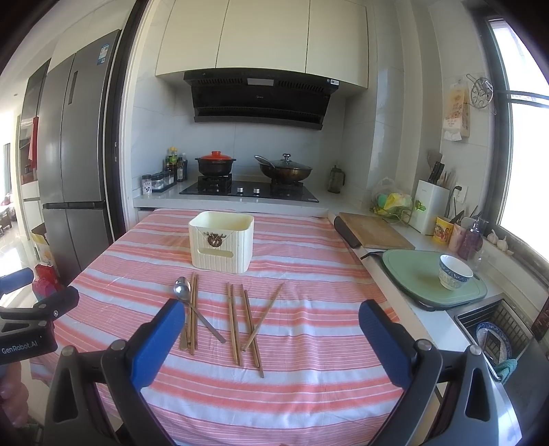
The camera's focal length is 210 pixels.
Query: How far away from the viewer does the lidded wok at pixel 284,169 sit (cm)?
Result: 109.5 centimetres
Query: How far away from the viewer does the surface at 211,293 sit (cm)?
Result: 47.0 centimetres
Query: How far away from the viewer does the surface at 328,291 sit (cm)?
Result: 51.1 centimetres
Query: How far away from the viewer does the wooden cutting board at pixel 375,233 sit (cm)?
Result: 70.4 centimetres
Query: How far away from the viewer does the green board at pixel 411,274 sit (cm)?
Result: 46.5 centimetres
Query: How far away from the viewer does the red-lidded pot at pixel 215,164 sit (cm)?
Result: 112.7 centimetres
